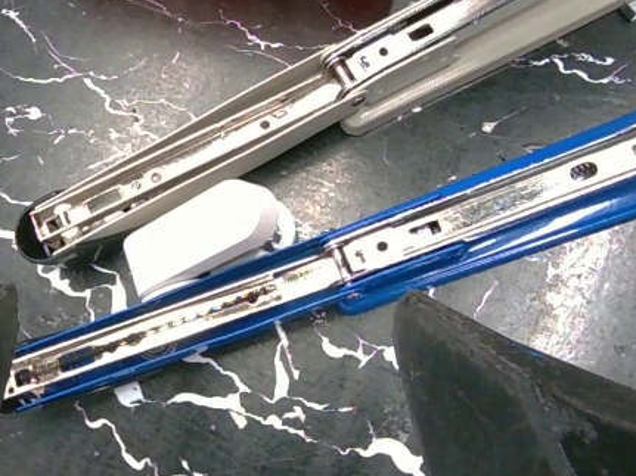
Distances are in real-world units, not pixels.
The vector from the spot at x=253, y=391 to the spot at x=183, y=264 has a length of 61mm.
Depth-wise, of the spot at x=34, y=12 and the spot at x=183, y=264, the nearer is the spot at x=183, y=264.
The spot at x=40, y=398 and the spot at x=22, y=90 are 145mm apart.
